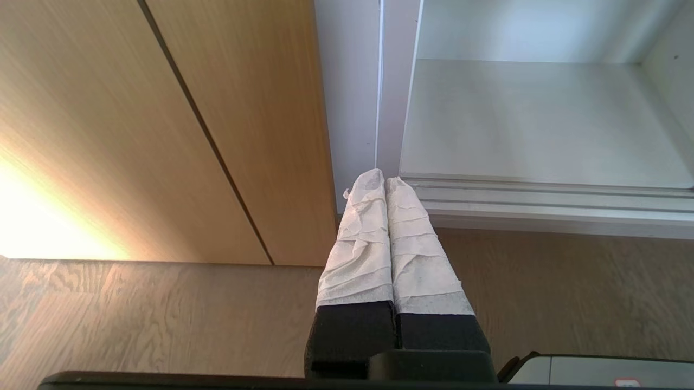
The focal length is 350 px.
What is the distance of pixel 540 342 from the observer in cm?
72.2

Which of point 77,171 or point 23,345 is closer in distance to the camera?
point 77,171

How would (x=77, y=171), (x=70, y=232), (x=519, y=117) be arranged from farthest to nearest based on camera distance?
(x=519, y=117)
(x=70, y=232)
(x=77, y=171)

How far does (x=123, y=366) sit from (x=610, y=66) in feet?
5.036

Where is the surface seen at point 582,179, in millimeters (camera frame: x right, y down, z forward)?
(576, -52, 855)

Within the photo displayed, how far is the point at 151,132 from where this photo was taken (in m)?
0.458

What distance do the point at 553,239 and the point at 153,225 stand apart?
89.1 cm

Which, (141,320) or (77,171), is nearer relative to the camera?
(77,171)

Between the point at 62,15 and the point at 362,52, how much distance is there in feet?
1.065

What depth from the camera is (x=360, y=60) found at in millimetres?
485

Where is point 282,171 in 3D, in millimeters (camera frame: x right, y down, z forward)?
(-94, -43, 517)

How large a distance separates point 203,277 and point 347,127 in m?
0.502

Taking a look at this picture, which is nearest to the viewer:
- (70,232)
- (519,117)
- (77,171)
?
(77,171)

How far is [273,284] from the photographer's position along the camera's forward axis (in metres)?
0.805

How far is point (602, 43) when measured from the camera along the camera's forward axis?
1050 mm

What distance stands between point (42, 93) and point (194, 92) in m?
0.183

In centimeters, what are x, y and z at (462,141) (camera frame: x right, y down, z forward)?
(30.6, -15.8, 93.2)

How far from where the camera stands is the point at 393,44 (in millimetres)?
473

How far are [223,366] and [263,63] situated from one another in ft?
1.997

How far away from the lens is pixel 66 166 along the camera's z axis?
528 mm

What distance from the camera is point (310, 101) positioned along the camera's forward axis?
40.6 cm

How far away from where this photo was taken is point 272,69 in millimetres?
372
